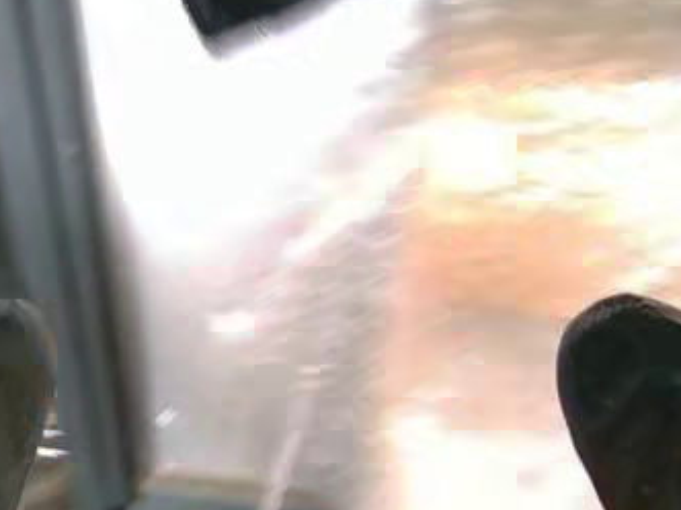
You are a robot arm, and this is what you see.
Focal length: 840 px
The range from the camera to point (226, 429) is 35 inches.
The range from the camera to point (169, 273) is 32 inches.
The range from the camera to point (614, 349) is 4 inches.
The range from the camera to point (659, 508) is 3 inches.
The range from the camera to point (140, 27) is 27 inches.
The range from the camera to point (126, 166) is 30 inches.
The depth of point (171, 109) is 29 inches.
